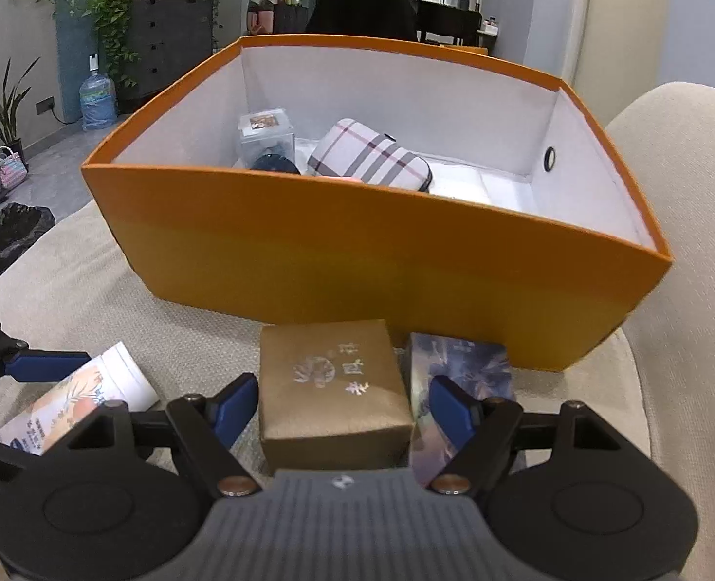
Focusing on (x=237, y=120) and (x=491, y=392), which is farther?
(x=237, y=120)

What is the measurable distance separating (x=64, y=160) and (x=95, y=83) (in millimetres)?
721

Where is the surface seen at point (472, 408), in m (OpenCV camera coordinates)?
(0.034, 0.035, 0.101)

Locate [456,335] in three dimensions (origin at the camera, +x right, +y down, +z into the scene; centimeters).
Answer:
(5.3, 2.4, 18.7)

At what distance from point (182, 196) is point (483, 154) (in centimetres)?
27.1

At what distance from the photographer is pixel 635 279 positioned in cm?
12.8

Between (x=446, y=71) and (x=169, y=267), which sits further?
(x=446, y=71)

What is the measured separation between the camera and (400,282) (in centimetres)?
16.1

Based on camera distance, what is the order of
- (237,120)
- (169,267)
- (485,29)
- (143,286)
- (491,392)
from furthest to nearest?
1. (485,29)
2. (237,120)
3. (143,286)
4. (169,267)
5. (491,392)

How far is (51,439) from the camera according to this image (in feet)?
0.381

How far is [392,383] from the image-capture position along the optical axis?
13.8cm

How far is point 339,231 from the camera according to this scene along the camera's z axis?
0.469ft

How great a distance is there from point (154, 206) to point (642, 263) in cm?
22.0

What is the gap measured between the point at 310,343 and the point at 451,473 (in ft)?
0.318

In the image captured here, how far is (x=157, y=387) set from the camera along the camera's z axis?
0.557ft

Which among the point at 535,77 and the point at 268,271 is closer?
the point at 268,271

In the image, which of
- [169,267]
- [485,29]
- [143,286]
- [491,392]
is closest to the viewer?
[491,392]

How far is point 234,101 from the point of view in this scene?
11.09 inches

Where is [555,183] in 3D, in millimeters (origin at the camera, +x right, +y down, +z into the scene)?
(162, -87, 257)

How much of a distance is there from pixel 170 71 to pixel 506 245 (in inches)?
126.37

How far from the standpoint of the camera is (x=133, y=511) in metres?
0.040

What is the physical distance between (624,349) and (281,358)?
27.5cm

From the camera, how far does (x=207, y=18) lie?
93.99 inches
